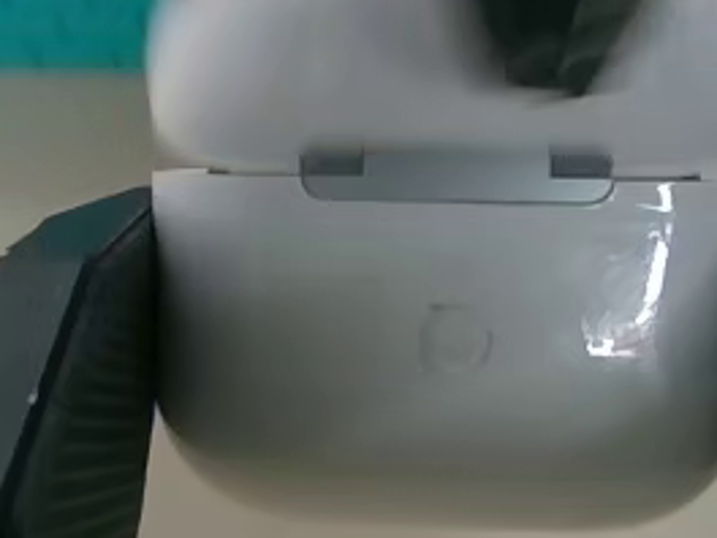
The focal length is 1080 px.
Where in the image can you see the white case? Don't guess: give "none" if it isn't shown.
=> x=452, y=370
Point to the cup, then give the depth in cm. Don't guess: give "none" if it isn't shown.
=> none
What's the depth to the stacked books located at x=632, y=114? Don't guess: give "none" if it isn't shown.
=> none
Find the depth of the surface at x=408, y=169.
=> approximately 8.6 cm
